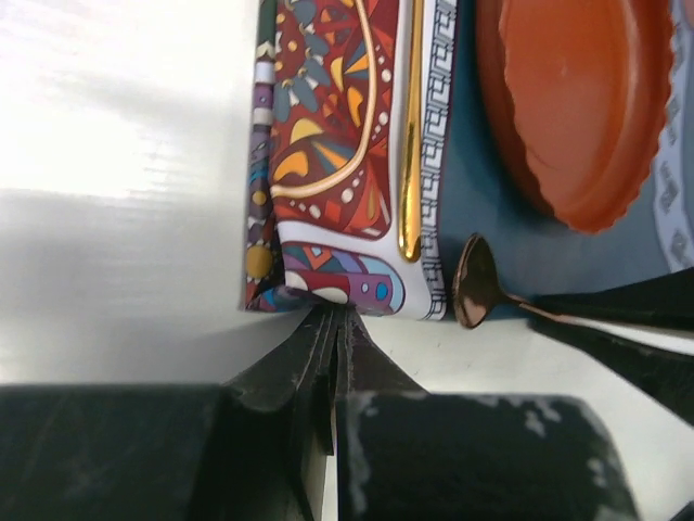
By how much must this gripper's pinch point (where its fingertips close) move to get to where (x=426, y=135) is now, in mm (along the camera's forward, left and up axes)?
(19, -34, 68)

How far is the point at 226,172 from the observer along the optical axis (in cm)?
12.7

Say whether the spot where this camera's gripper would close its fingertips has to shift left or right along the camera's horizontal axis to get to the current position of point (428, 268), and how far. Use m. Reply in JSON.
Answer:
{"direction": "right", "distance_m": 0.035}

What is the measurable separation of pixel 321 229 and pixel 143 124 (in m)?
0.056

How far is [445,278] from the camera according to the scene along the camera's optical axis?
17.6cm

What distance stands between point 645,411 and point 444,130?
0.322 metres

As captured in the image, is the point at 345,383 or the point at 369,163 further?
the point at 369,163

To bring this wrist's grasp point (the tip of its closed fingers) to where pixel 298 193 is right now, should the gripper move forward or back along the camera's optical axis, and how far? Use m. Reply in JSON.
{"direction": "back", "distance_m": 0.024}

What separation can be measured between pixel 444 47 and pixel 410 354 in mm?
128

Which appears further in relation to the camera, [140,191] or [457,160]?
[457,160]

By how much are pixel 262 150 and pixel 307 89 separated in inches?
0.91

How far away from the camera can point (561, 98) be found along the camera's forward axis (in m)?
0.228

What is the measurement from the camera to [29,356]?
0.335 feet

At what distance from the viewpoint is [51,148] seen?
3.99 inches

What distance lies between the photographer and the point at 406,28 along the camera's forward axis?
0.160m

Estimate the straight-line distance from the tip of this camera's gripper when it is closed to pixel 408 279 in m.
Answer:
0.027

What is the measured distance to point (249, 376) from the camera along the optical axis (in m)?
0.083

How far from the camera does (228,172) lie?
0.127 metres

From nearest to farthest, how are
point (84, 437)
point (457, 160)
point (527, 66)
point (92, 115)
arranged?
point (84, 437) → point (92, 115) → point (457, 160) → point (527, 66)

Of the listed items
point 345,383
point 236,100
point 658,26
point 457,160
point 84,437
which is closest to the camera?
point 84,437

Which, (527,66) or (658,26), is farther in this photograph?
(658,26)

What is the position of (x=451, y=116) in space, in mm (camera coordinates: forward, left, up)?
(178, -42, 62)

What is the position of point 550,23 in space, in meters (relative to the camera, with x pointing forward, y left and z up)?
(0.216, -0.102, 0.124)

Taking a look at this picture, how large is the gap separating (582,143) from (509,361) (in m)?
0.134

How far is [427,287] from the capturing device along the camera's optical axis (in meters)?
0.161

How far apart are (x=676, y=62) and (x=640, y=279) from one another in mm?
174

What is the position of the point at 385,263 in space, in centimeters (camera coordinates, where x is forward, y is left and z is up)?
(14.7, -1.2, 0.1)
